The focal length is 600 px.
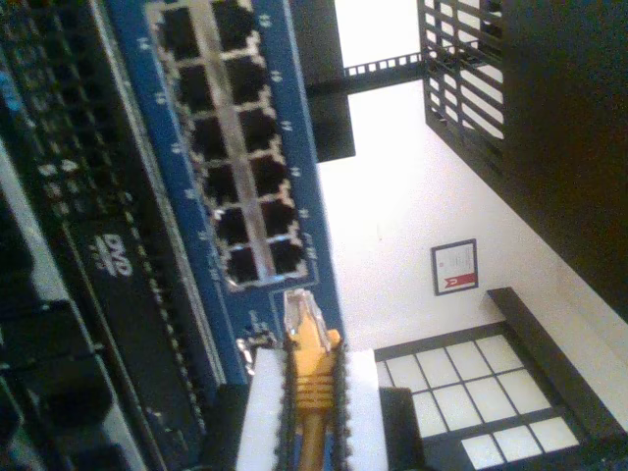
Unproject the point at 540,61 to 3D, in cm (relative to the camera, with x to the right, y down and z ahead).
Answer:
(12.2, -9.6, 33.7)

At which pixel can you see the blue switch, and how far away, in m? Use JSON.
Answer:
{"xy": [138, 59], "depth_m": 0.150}

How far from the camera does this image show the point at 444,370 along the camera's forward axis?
13.374ft

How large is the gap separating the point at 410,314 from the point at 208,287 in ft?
14.763

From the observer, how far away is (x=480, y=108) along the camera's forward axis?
45.3 centimetres

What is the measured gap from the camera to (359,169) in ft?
12.271

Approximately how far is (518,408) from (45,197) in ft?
12.657

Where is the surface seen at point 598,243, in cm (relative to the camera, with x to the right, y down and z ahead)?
(14.4, 0.5, 31.2)

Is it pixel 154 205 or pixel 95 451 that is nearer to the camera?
pixel 154 205

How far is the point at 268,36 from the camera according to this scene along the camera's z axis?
0.503ft

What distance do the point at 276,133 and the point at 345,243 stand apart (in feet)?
12.700

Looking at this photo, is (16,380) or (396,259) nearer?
(16,380)

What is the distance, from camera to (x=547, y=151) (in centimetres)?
35.1

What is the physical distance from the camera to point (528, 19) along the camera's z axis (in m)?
0.341

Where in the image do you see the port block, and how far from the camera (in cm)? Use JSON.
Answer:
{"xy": [231, 147], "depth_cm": 16.5}

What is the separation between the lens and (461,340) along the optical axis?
4375 millimetres

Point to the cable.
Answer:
[312, 377]

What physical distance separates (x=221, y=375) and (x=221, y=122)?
85mm

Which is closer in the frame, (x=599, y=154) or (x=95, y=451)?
(x=95, y=451)

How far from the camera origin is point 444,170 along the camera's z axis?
3.908 m
